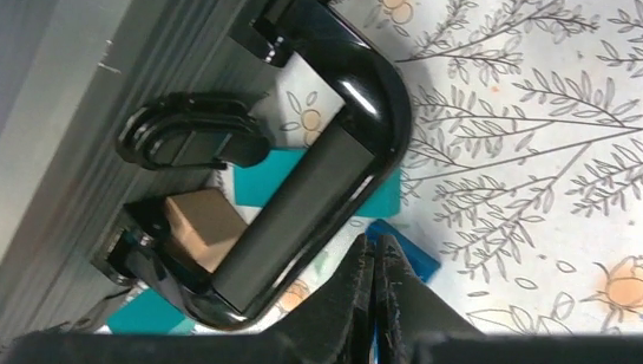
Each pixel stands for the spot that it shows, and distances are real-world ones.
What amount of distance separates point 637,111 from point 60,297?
0.241m

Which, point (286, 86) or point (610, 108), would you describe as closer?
point (610, 108)

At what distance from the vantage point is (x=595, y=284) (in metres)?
0.165

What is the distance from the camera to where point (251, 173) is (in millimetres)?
224

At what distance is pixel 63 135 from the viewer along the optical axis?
0.160 metres

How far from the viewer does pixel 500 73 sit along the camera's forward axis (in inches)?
6.86

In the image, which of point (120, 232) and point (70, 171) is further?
point (120, 232)

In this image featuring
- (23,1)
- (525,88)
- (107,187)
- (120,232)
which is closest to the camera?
(23,1)

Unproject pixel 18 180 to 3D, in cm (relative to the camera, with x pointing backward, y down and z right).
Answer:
(-16.9, -0.1, -9.4)

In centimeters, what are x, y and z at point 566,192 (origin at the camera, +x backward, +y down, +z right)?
(-16.7, 0.3, 8.4)

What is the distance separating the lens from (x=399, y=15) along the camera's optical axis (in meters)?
0.192

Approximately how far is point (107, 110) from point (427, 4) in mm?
115

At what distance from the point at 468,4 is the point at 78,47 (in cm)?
12.5

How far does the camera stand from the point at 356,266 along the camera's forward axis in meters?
0.115

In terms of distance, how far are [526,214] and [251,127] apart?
0.361 feet

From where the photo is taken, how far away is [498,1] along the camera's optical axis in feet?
0.564

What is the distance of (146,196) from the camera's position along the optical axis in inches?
8.62

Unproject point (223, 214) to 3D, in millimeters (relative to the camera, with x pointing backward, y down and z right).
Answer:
(-239, 15, -44)

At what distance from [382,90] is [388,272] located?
0.071m

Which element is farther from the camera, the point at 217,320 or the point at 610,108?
the point at 217,320

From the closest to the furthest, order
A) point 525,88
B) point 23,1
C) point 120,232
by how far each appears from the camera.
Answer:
point 23,1
point 525,88
point 120,232

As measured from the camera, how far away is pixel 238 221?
24.2 centimetres

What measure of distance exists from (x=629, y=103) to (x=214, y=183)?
0.179 metres
